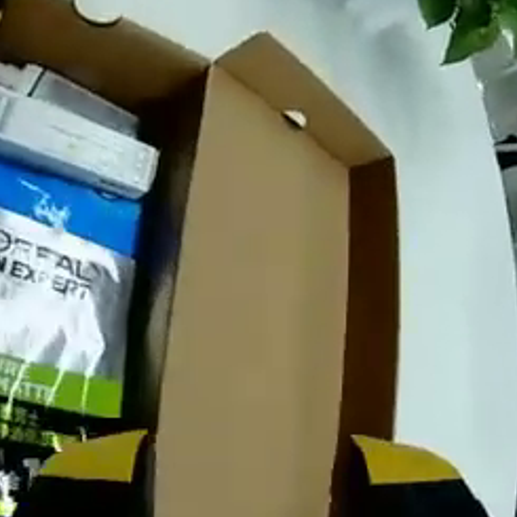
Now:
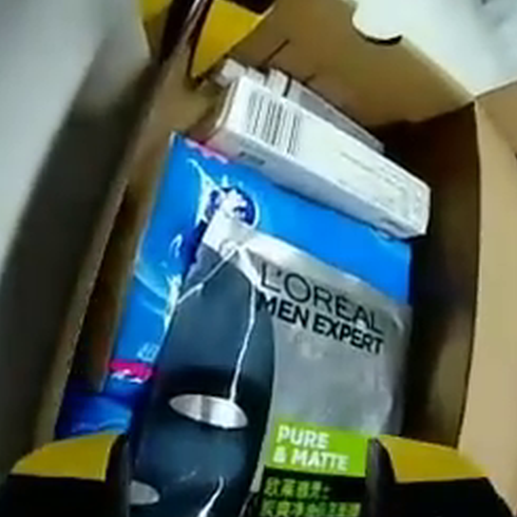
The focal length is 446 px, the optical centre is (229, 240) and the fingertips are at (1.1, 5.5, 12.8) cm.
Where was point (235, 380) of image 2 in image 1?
out of view
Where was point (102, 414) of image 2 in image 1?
out of view
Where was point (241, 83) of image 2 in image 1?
out of view
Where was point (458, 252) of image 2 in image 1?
[175, 205]
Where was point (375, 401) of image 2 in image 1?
[83, 339]
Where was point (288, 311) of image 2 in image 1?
out of view
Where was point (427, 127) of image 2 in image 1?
[176, 97]
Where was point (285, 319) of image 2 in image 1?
out of view
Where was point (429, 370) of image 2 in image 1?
[147, 316]
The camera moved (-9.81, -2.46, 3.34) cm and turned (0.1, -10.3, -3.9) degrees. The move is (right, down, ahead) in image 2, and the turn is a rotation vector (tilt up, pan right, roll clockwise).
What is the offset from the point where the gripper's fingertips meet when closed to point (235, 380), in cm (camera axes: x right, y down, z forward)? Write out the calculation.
Match in image 1: out of view, so can't triangulate
Depth ≈ 14.8 cm
Right of the camera ≈ 0.2 cm
Down from the camera ≈ 4.8 cm
From the fingertips = (right, down, depth) - fingertips = (0.2, 4.8, 14.8) - (1.1, 5.5, 12.8) = (-0.9, -0.7, 2.0) cm
Between the fingers? no
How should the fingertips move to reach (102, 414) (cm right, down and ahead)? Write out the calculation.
Match in image 1: out of view, so can't triangulate
Depth ≈ 13.5 cm
Right of the camera ≈ -4.2 cm
Down from the camera ≈ 5.8 cm
From the fingertips = (right, down, depth) - fingertips = (-4.2, 5.8, 13.5) - (1.1, 5.5, 12.8) = (-5.3, 0.3, 0.7) cm
Between the fingers? no
